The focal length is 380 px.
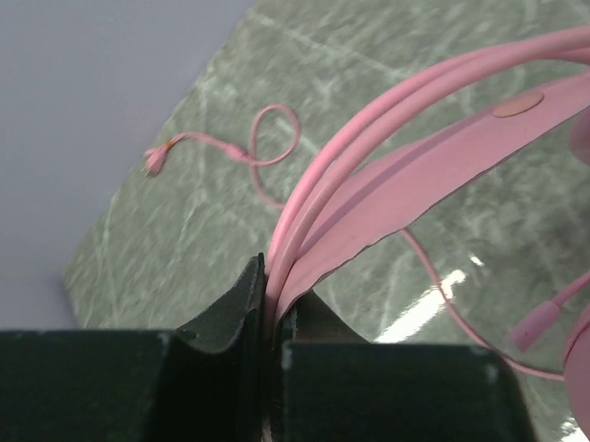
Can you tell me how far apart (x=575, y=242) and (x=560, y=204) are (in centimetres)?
3.1

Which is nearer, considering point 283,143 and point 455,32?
point 455,32

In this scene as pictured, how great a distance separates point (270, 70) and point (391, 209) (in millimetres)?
427

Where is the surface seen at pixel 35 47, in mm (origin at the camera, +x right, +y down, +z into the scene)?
(-287, -192, 412)

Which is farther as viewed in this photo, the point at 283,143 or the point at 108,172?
the point at 108,172

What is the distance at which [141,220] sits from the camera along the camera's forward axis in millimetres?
560

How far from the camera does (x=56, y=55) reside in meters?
0.428

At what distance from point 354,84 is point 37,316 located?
588 millimetres

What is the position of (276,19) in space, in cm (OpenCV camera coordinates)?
(-2.4, -25.9, 48.1)

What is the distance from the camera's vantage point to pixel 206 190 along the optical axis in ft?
1.633

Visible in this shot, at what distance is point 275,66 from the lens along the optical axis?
0.469 meters

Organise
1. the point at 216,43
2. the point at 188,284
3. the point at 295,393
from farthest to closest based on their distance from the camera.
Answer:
1. the point at 216,43
2. the point at 188,284
3. the point at 295,393

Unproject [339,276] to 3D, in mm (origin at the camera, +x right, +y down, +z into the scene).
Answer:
(45, 56, 378)

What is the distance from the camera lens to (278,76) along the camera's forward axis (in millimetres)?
464

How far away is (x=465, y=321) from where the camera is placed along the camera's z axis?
312 millimetres

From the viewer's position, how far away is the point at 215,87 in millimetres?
520

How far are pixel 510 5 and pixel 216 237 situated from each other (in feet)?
1.276

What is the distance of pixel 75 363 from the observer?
34 mm

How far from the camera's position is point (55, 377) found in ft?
0.108

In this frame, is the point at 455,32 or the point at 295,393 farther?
the point at 455,32

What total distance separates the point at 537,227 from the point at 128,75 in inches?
19.58

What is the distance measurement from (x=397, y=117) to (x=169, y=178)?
1.611 ft

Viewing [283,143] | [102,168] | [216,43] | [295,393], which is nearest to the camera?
[295,393]
